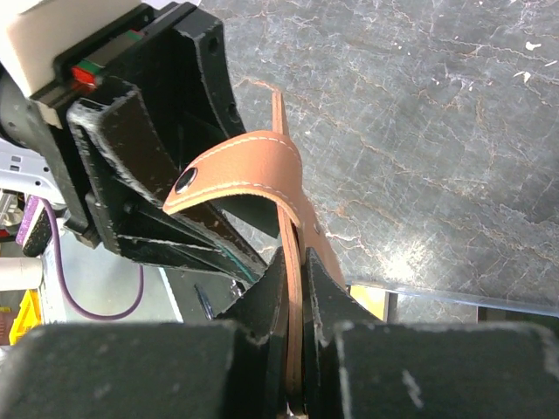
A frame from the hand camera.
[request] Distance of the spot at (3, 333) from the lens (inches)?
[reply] around 121.0 inches
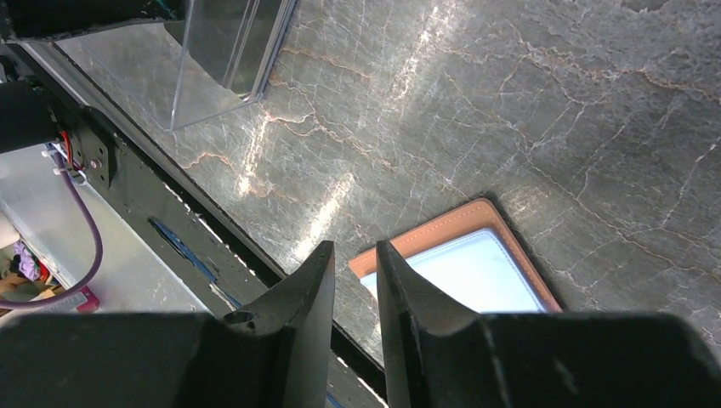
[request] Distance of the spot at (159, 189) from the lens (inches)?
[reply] around 13.6 inches
